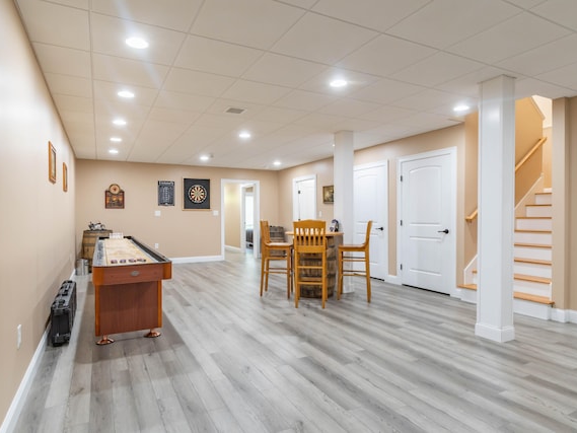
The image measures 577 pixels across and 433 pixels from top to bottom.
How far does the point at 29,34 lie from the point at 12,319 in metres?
1.86

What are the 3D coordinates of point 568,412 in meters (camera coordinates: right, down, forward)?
(1.62, 1.14, 2.15)

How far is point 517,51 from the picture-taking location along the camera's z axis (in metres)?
2.79

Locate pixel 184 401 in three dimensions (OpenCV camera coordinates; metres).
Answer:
(-0.65, 1.14, 2.23)

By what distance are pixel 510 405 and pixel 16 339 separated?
117 inches

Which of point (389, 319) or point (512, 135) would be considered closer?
point (512, 135)

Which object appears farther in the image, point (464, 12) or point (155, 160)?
point (155, 160)

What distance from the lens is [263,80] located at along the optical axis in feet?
10.9

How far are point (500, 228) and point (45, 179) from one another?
13.5 feet

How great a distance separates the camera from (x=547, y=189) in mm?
5533

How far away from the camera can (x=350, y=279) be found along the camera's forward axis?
5.32 metres

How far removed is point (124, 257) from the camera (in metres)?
3.53

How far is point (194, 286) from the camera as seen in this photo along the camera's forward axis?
577cm

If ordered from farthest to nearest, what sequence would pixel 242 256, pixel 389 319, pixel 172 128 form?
pixel 242 256, pixel 172 128, pixel 389 319

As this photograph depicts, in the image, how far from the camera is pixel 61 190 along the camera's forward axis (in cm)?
465

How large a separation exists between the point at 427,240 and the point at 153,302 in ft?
13.1

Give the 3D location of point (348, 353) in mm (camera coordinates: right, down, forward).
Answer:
(491, 1126, 2999)

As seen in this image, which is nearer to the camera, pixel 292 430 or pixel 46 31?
pixel 292 430

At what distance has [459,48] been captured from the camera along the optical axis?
8.97 feet

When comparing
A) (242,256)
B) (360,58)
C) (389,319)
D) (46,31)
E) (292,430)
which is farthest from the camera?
(242,256)

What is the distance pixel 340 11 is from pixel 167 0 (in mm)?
1018

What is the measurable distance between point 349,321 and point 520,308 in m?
2.05

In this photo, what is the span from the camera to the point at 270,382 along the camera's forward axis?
248 cm
